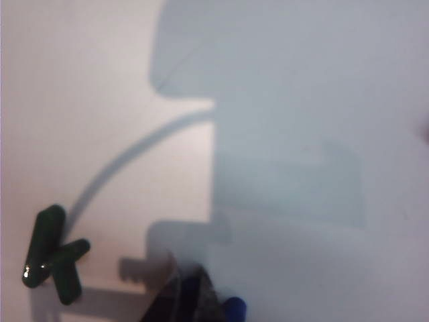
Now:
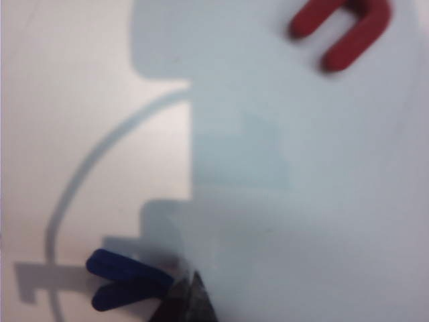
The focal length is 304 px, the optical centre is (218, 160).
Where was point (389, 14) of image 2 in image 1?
out of view
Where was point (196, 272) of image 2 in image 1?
on the gripper
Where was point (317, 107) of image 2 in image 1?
out of view
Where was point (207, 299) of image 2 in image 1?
on the gripper
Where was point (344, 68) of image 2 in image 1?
out of view
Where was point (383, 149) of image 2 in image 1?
out of view
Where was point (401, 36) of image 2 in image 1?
out of view
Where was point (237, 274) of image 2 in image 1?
out of view
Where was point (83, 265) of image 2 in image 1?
out of view
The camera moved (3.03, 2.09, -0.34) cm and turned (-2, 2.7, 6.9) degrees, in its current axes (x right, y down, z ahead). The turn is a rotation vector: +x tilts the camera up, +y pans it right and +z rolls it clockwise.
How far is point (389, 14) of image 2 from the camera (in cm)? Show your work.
In image 1: out of view, so can't triangulate
Estimated depth: about 8.2 cm
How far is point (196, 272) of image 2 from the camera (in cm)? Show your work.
In image 1: it moves with the camera, so can't triangulate
Estimated depth: about 9.4 cm
